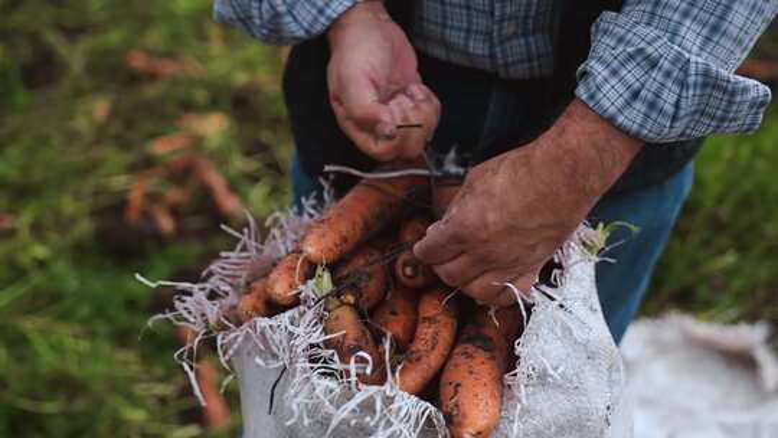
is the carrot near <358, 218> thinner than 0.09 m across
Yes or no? Yes
